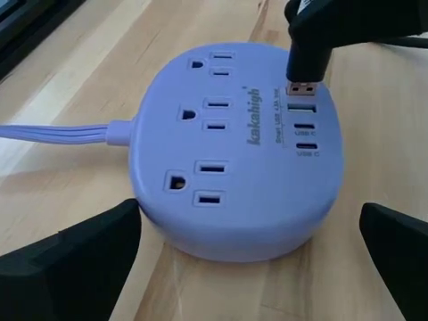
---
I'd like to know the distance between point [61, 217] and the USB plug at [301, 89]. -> I get 0.12 m.
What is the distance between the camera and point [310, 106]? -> It's 0.12 m away.
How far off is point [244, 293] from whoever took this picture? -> Roughly 0.11 m.
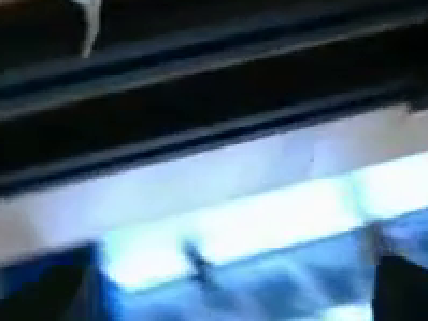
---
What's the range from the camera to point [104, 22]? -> 0.18 m, roughly.
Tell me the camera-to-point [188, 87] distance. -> Close to 0.23 m.
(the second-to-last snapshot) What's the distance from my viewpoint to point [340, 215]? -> Somewhere near 0.13 m.
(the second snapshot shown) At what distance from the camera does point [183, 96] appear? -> I'd estimate 0.23 m.
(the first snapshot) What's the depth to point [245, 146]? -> 0.11 m or so.
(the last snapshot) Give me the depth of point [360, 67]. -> 0.24 m.
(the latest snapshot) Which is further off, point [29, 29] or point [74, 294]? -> Point [29, 29].
